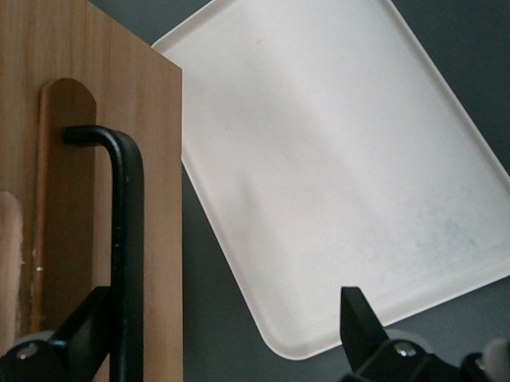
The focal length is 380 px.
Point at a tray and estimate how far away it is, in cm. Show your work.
Pixel: (340, 168)
Endpoints: (214, 0), (421, 310)
Span in pixels = √((421 − 214)² + (310 − 0)²) = 373 px
True span ≈ 38.7 cm
Distance from the camera = focal length × true span ÷ span in pixels = 380 × 38.7 ÷ 373 = 39.4 cm
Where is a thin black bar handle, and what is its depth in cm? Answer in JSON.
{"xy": [127, 256], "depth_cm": 13.5}
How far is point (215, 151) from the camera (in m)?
0.42
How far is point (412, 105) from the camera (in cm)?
35.9
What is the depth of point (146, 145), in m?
0.22
